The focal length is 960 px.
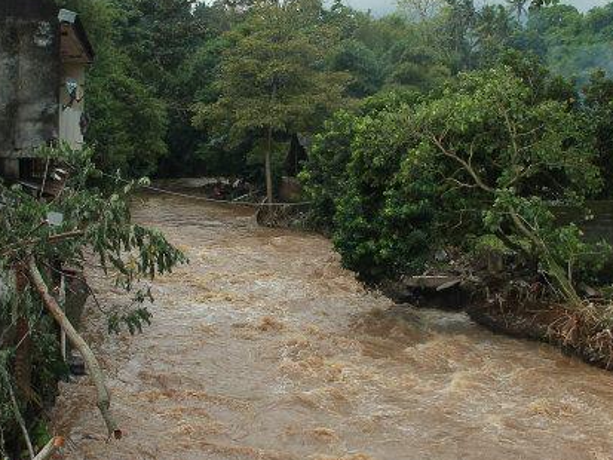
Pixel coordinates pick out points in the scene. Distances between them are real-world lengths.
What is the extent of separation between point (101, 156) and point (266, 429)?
19.9 metres

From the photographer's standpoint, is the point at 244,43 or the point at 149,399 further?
the point at 244,43

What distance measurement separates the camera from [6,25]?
1544 centimetres

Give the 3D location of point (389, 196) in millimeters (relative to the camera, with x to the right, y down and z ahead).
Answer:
(1501, -607, 17347)

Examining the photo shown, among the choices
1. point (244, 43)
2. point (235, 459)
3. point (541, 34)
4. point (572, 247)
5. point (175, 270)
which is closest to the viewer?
point (235, 459)

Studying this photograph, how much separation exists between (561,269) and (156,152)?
761 inches

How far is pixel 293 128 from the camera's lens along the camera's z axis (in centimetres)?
3240

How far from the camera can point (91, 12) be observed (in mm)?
29075

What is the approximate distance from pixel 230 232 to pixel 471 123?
533 inches

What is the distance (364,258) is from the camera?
17.6 m

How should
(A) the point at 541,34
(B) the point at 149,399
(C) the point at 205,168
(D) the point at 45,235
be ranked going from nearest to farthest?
(D) the point at 45,235 < (B) the point at 149,399 < (C) the point at 205,168 < (A) the point at 541,34

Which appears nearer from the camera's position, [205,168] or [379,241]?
[379,241]

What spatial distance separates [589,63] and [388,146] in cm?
3766

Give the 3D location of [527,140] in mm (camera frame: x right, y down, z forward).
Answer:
(3962, -1613, 17195)

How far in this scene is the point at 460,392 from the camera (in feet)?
46.8

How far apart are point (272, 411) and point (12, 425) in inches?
171

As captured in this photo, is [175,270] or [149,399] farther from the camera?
[175,270]

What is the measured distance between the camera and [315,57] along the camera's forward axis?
3304 cm

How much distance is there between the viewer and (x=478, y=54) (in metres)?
51.8

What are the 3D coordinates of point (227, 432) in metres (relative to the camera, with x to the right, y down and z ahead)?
(-1.02, 2.61, 12.38)

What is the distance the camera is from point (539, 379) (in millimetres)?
14894

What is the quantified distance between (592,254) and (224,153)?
74.7 ft

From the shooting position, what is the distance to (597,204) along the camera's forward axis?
61.8 feet
